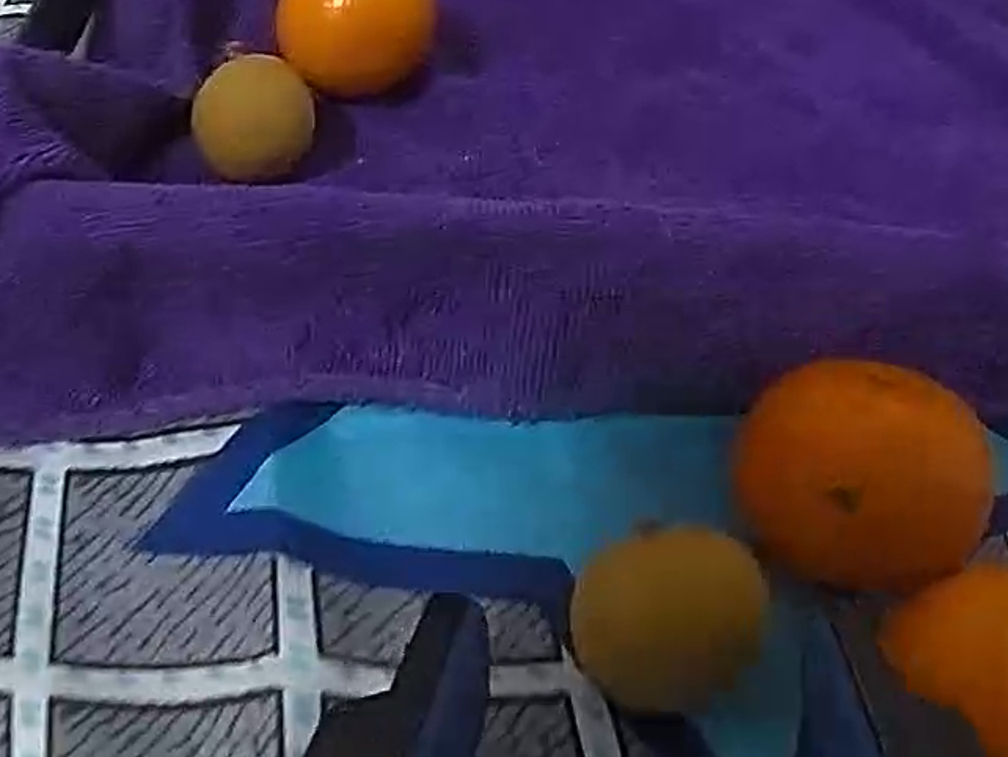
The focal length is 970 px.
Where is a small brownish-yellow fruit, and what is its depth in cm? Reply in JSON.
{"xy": [672, 599], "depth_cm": 12.6}
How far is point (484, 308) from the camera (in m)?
0.142
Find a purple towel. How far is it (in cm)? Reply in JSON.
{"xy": [751, 102], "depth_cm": 21.9}
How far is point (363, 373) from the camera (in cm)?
14.7
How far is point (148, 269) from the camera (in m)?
0.124
